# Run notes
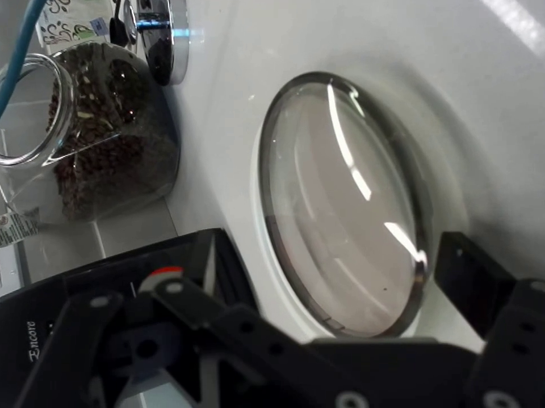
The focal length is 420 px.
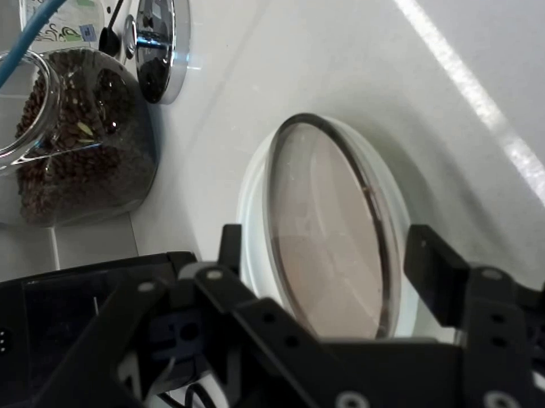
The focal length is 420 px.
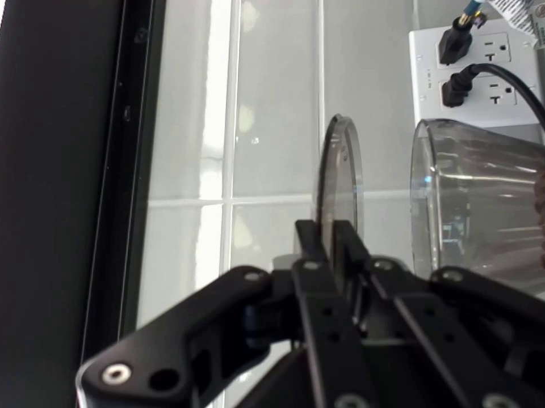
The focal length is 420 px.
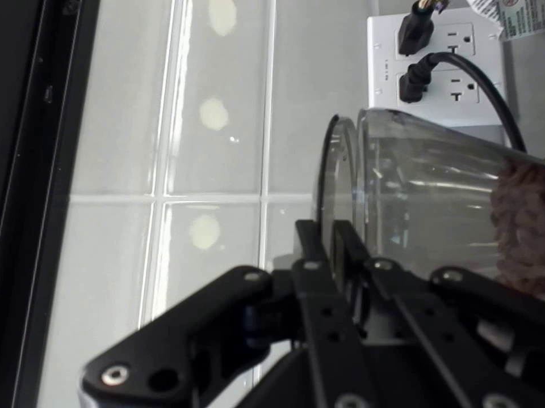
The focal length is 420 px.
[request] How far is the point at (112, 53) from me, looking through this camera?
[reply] approx. 17.6 in
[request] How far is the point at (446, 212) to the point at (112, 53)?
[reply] approx. 15.9 in
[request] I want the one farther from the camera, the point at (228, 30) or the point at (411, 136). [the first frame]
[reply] the point at (228, 30)
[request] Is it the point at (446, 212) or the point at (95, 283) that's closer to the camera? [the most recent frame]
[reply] the point at (446, 212)
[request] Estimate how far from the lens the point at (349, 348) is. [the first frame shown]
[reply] approx. 3.8 in
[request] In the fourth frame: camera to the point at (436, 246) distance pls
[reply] approx. 6.9 in
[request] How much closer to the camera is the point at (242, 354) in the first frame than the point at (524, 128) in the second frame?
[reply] 2.7 in
